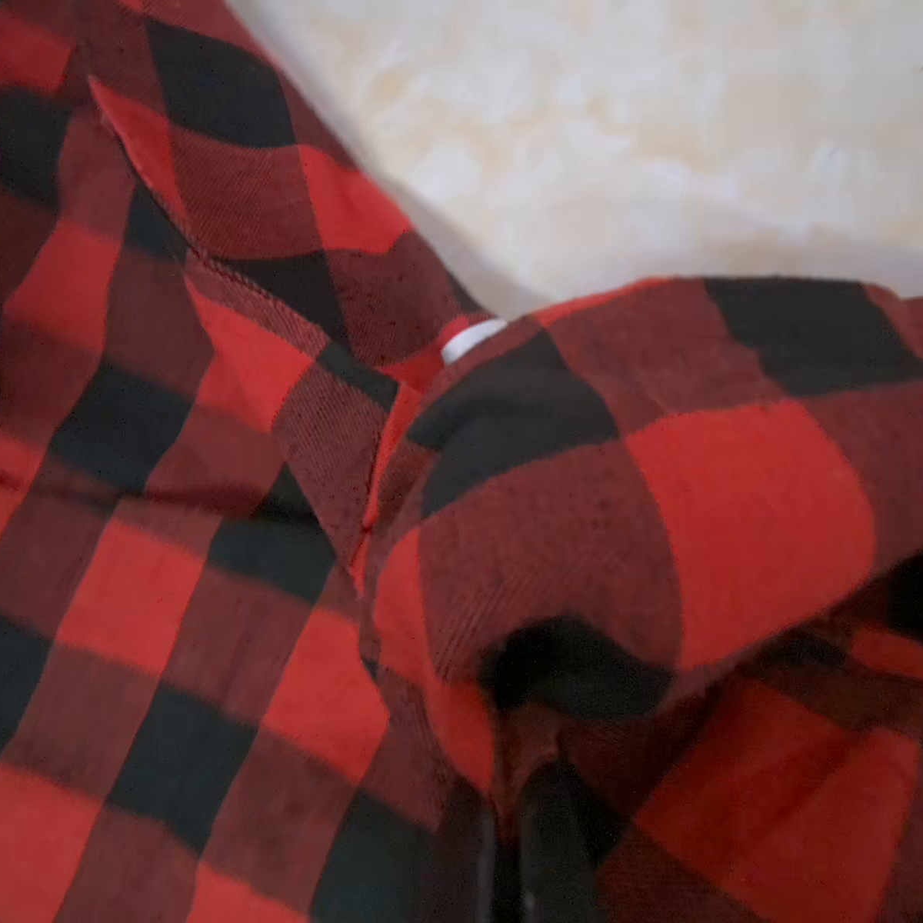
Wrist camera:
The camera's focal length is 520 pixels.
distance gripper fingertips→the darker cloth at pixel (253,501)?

about 11.9 cm

